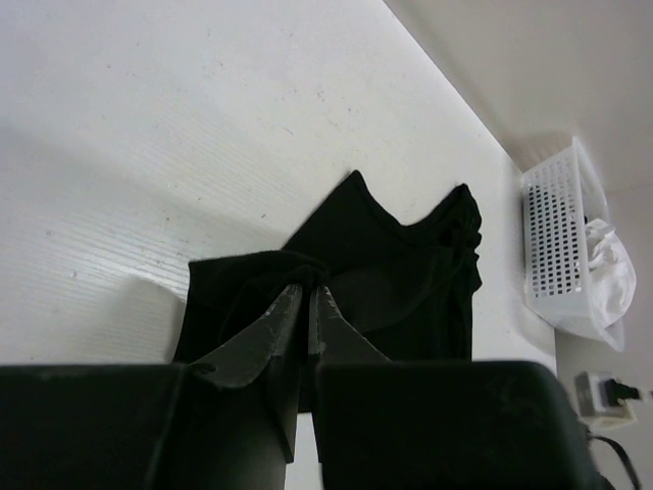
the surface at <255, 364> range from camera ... 7.6 cm
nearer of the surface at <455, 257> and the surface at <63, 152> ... the surface at <63, 152>
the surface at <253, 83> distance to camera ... 33.3 cm
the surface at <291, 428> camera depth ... 9.2 cm
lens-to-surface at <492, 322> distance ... 58.2 cm
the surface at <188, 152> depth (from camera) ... 28.0 cm
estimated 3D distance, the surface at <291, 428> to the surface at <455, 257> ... 45.7 cm
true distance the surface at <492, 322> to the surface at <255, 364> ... 57.8 cm
